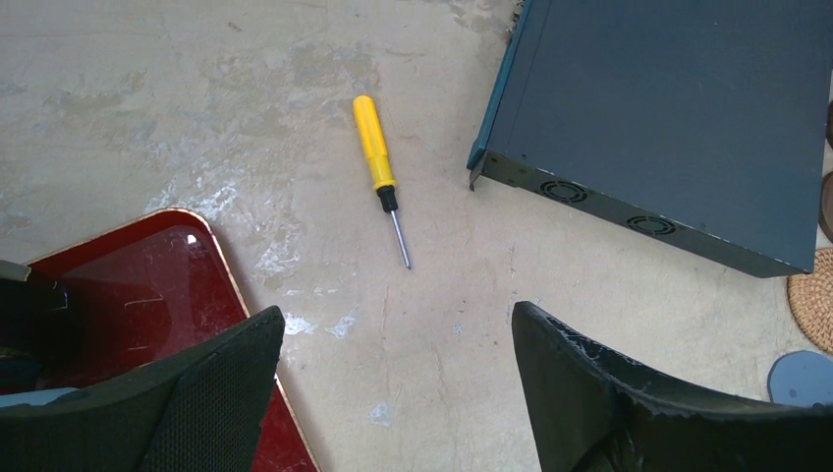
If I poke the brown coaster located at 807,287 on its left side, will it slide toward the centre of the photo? no
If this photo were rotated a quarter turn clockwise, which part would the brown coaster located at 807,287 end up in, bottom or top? bottom
